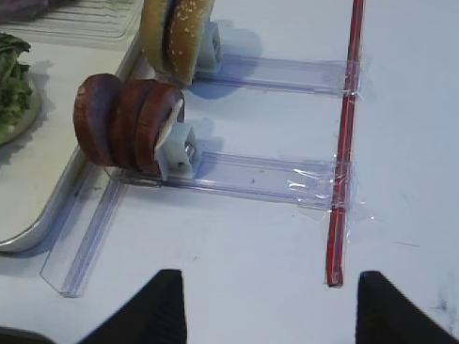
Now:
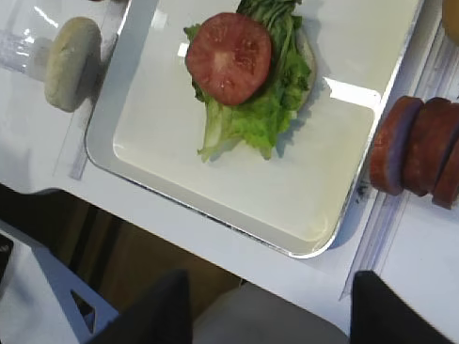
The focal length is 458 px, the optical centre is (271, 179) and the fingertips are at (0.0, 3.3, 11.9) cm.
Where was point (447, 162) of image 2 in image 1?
[143, 112]
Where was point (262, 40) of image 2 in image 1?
out of view
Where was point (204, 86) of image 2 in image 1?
out of view
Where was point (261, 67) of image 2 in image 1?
out of view
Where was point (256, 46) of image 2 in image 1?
out of view
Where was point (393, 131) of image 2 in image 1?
[94, 85]
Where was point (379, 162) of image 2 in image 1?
[82, 109]
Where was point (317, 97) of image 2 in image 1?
[40, 125]
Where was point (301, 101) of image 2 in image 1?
[21, 121]
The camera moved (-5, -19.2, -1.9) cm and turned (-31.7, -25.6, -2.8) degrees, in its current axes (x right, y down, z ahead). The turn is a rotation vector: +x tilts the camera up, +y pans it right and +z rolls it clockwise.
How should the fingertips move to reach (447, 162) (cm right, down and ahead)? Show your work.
Same point in image 1: (143, 112)
Lens distortion: small
With the camera's turn undone = (143, 112) rotated by (31.7, 25.6, 2.8) degrees = (363, -207)
Disparity in y = -207 - 162 = -369 px
Pixels from centre = -207 - 179 = -386 px
Depth = (focal length * move down - pixels from centre * move ahead) / disparity = (458 * (-19.2) - (-386) * (-1.9)) / (-369) = (-8793.6 - 733.4) / (-369) = -9527 / (-369) = 25.8 cm
Right of the camera = (x - centre x) * depth / focal length = (447 - 271) * 25.8 / 458 = 9.9 cm
Down from the camera = (y - centre y) * depth / focal length = (162 - 179) * 25.8 / 458 = -1.0 cm
Offset = (right, down, depth) - fingertips = (9.9, -1.0, 25.8) - (0.0, 3.3, 11.9) = (9.9, -4.3, 13.9) cm
Would the fingertips close on that exact spot? no
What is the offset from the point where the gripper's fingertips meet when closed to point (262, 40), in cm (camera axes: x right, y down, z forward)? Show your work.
Same point in image 1: out of view, so can't triangulate
Depth ~ 33.5 cm
Right of the camera = (x - centre x) * depth / focal length = (262 - 271) * 33.5 / 458 = -0.7 cm
Down from the camera = (y - centre y) * depth / focal length = (40 - 179) * 33.5 / 458 = -10.2 cm
Offset = (right, down, depth) - fingertips = (-0.7, -10.2, 33.5) - (0.0, 3.3, 11.9) = (-0.7, -13.5, 21.6) cm
Would the fingertips close on that exact spot? no
